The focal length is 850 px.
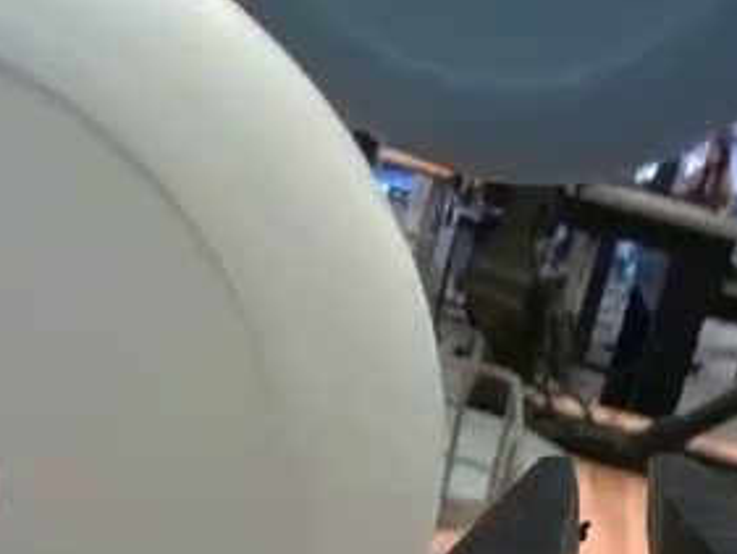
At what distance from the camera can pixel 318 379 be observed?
175mm

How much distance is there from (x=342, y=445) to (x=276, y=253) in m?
0.04

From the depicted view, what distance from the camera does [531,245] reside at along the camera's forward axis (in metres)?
0.73

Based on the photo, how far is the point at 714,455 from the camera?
2.593 feet

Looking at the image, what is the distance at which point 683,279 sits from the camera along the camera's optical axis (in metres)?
1.31

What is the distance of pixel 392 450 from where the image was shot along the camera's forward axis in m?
0.18

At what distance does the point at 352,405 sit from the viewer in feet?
0.58

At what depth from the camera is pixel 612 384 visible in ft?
4.56

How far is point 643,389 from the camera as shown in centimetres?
134.9

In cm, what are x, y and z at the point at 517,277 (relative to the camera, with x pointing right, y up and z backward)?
(13.1, 0.0, -73.4)

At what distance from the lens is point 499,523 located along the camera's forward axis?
7.9cm

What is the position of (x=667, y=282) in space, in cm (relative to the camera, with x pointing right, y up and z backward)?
(48.2, -0.6, -132.0)

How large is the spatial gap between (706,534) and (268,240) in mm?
115

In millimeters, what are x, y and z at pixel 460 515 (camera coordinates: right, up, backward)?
(64, -166, -580)
